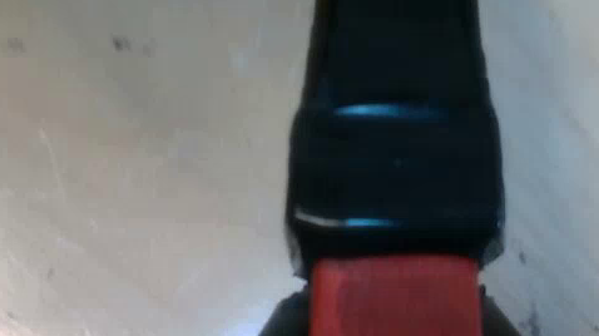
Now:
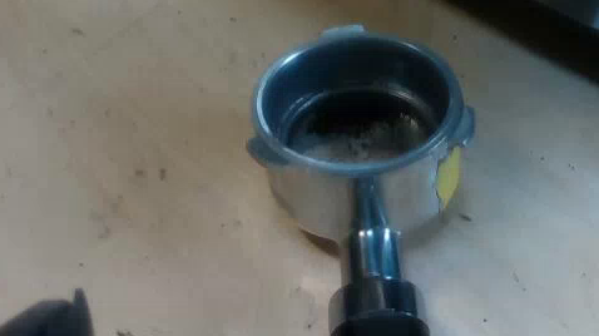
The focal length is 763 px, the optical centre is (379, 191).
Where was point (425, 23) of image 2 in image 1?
out of view
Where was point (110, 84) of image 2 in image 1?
out of view
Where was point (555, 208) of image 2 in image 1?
out of view
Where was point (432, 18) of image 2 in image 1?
out of view
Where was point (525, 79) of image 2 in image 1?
out of view
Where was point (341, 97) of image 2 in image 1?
out of view
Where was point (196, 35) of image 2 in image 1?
out of view
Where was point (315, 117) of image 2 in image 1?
out of view
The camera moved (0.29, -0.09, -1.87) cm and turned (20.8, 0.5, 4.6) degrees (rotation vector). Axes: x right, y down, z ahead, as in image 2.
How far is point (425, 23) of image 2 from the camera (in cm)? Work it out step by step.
Match in image 1: out of view, so can't triangulate
Depth ~ 29.5 cm
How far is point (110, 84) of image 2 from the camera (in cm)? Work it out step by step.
Match in image 1: out of view, so can't triangulate
Depth ~ 27.0 cm
